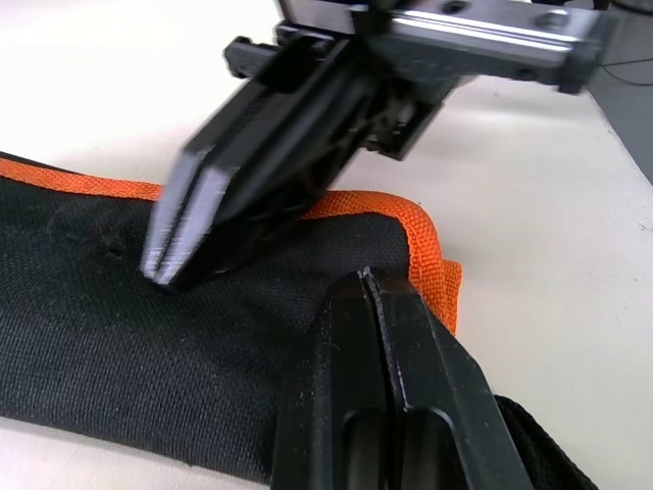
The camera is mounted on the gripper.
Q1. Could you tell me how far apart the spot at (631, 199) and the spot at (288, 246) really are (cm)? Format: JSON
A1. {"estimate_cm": 13.9}

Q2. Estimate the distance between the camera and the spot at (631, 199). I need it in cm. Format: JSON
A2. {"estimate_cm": 15.5}

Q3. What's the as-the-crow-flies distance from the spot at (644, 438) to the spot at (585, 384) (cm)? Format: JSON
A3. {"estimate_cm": 1.6}

